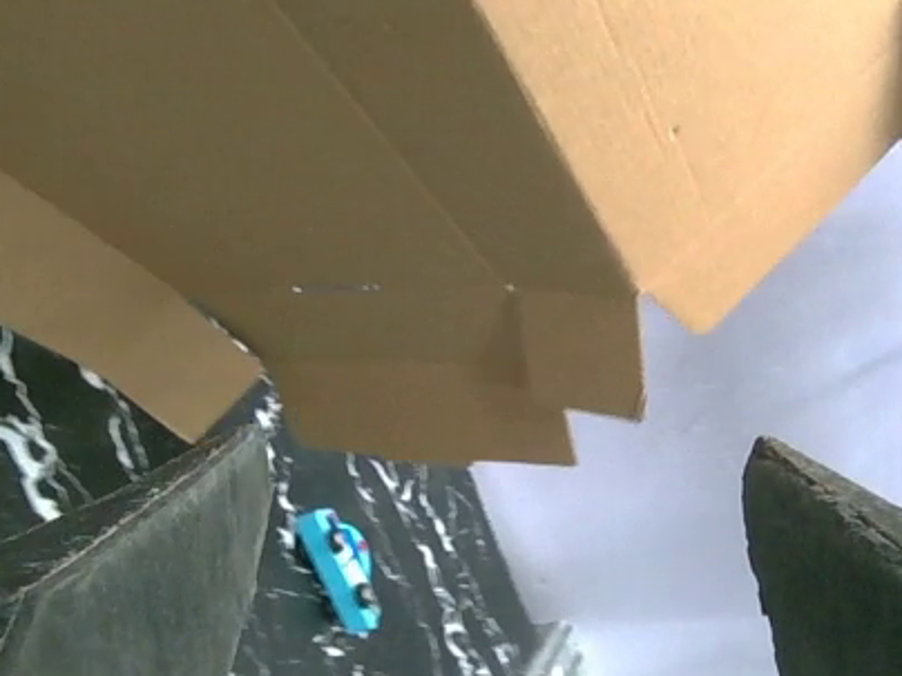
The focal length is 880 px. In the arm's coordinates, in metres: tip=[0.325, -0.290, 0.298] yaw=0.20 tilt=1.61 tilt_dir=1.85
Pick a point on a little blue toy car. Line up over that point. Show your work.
Little blue toy car: pixel (331, 545)
Where the gripper would land: left of the image
Error right in the image: about 0.253 m
Error up in the image: about 0.197 m
Image right, in the arm's axes = (cos(yaw), sin(yaw)) = (cos(0.20), sin(0.20)) = (0.980, 0.199)
Image up, in the arm's axes = (-sin(yaw), cos(yaw)) = (-0.199, 0.980)
Move = error right * image right + error up * image up = 0.253 * (0.980, 0.199) + 0.197 * (-0.199, 0.980) = (0.209, 0.243) m
Goal = tip + move = (0.325, -0.290) + (0.209, 0.243) = (0.534, -0.047) m
Length of the move = sqrt(0.209^2 + 0.243^2) = 0.321 m
Lined up already (within 0.02 m)? 0.321 >= 0.02, so no
